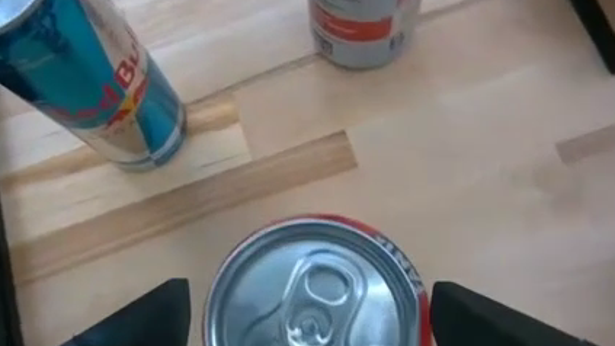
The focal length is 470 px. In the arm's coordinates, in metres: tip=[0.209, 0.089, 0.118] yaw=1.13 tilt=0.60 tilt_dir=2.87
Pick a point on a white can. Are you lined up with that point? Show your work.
White can: at (364, 5)
Spot straight below the gripper: (313, 303)
Error right in the image ≈ 0.024 m
Error up in the image ≈ 0.130 m
Image right, in the arm's axes = (cos(yaw), sin(yaw)) = (cos(1.13), sin(1.13)) = (0.427, 0.904)
Image up, in the arm's axes = (-sin(yaw), cos(yaw)) = (-0.904, 0.427)
Move = error right * image right + error up * image up = 0.024 * (0.427, 0.904) + 0.130 * (-0.904, 0.427) = (-0.107, 0.077) m
Target = tip + move = (0.209, 0.089) + (-0.107, 0.077) = (0.102, 0.166) m
Length of the move = sqrt((-0.107)^2 + 0.077^2) = 0.132 m
Lined up (within 0.02 m)? 0.132 >= 0.02, so no
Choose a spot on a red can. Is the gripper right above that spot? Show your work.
Red can: at (317, 326)
Spot straight below the gripper: (313, 303)
Error right in the image ≈ 0.001 m
Error up in the image ≈ -0.006 m
Image right, in the arm's axes = (cos(yaw), sin(yaw)) = (cos(1.13), sin(1.13)) = (0.427, 0.904)
Image up, in the arm's axes = (-sin(yaw), cos(yaw)) = (-0.904, 0.427)
Move = error right * image right + error up * image up = 0.001 * (0.427, 0.904) + (-0.006) * (-0.904, 0.427) = (0.006, -0.002) m
Target = tip + move = (0.209, 0.089) + (0.006, -0.002) = (0.215, 0.087) m
Length of the move = sqrt(0.006^2 + (-0.002)^2) = 0.006 m
Lined up (within 0.02 m)? 0.006 < 0.02, so yes
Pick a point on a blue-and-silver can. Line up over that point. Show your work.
Blue-and-silver can: at (48, 53)
Spot straight below the gripper: (313, 303)
Error right in the image ≈ -0.085 m
Error up in the image ≈ 0.082 m
Image right, in the arm's axes = (cos(yaw), sin(yaw)) = (cos(1.13), sin(1.13)) = (0.427, 0.904)
Image up, in the arm's axes = (-sin(yaw), cos(yaw)) = (-0.904, 0.427)
Move = error right * image right + error up * image up = -0.085 * (0.427, 0.904) + 0.082 * (-0.904, 0.427) = (-0.110, -0.042) m
Target = tip + move = (0.209, 0.089) + (-0.110, -0.042) = (0.099, 0.047) m
Length of the move = sqrt((-0.110)^2 + (-0.042)^2) = 0.118 m
Lined up before moving (within 0.02 m)? 0.118 >= 0.02, so no
